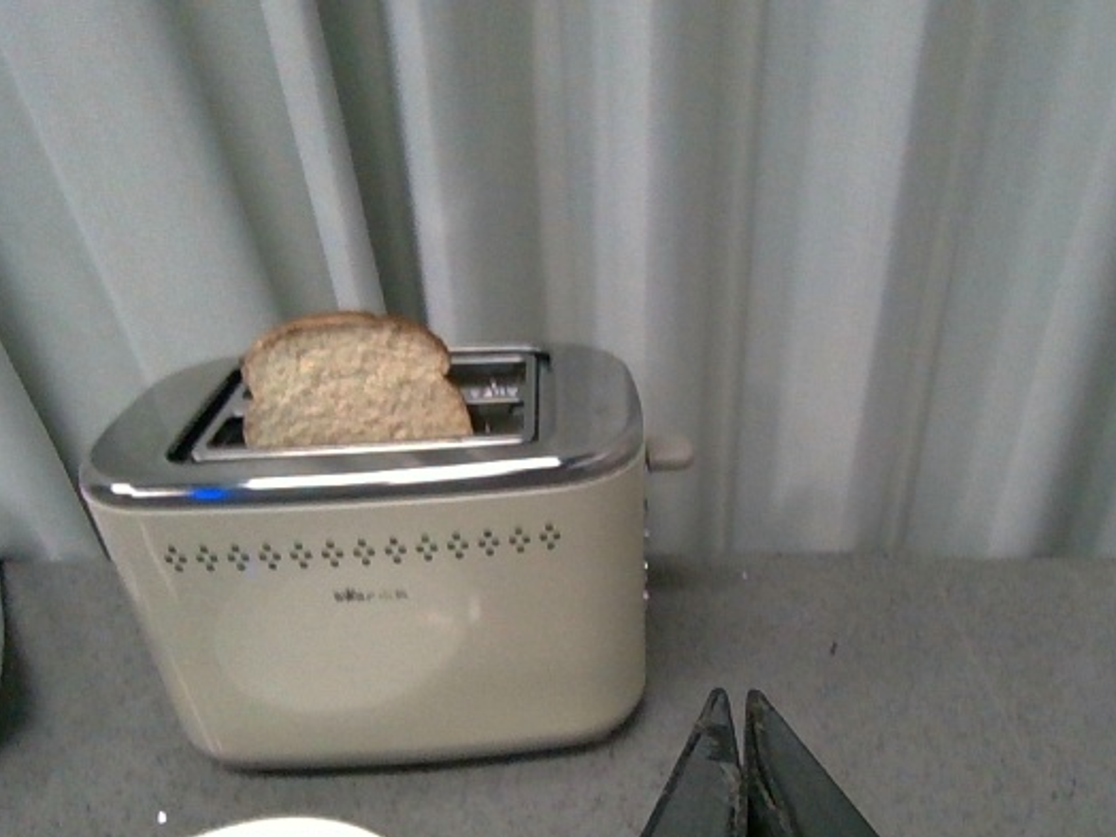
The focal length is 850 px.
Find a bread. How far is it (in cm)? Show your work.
Position in the image: (333, 378)
Edges: (249, 383), (446, 372)
Size in the image = sqrt((446 - 249)**2 + (383 - 372)**2) = 197 px
Actual size ~ 8.8 cm
Distance = focal length * actual size / size in the image = 850 * 8.8 / 197 = 38.0 cm
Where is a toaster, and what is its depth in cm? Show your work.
Position in the image: (375, 601)
Edges: (117, 570), (643, 546)
Size in the image = sqrt((643 - 117)**2 + (570 - 546)**2) = 527 px
Actual size ~ 23.2 cm
Distance = focal length * actual size / size in the image = 850 * 23.2 / 527 = 37.4 cm
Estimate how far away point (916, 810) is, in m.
0.424
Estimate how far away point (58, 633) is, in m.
0.542
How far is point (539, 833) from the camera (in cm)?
41.4
